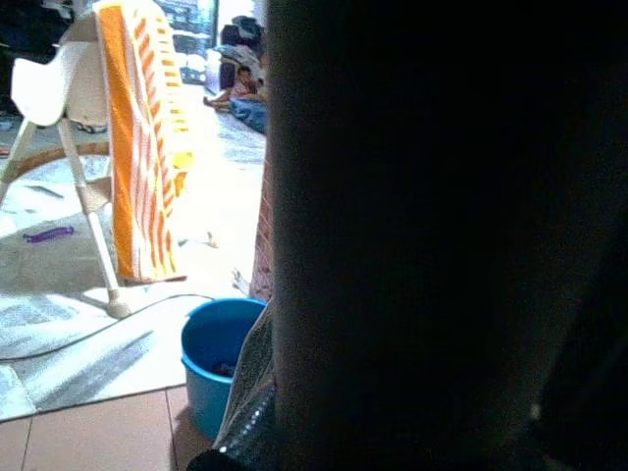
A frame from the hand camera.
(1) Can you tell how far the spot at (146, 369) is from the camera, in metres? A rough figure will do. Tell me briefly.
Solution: About 1.01 m.
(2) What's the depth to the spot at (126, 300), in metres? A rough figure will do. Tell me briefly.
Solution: Roughly 1.17 m from the viewpoint.
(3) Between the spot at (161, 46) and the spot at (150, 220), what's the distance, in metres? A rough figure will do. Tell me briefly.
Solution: The distance is about 0.50 m.
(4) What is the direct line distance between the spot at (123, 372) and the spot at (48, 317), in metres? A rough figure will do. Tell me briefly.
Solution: They're about 0.31 m apart.
